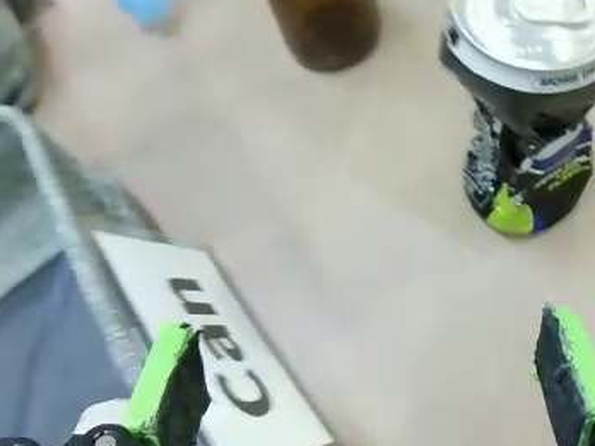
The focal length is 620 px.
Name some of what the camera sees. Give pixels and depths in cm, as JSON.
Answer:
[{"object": "black can", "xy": [536, 89], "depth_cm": 16.1}]

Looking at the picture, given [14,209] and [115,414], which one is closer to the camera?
[115,414]

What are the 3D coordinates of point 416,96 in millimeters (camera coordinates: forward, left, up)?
(306, -60, 64)

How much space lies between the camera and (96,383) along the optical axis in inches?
11.25

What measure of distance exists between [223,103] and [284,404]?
0.542ft

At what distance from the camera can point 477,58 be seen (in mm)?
167

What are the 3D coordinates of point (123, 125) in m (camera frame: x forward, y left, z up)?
(0.345, 0.100, 0.054)

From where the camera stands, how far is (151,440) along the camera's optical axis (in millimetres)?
109

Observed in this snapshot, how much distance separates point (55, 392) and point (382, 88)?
22.8cm

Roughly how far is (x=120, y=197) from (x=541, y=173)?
7.64 inches

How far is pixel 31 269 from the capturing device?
12.41 inches

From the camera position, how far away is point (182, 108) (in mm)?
338

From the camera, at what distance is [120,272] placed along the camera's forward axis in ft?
0.750

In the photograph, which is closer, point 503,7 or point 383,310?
point 503,7

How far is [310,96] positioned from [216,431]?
0.184 meters

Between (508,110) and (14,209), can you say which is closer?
(508,110)

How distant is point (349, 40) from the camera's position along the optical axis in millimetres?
301

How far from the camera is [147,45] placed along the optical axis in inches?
14.25
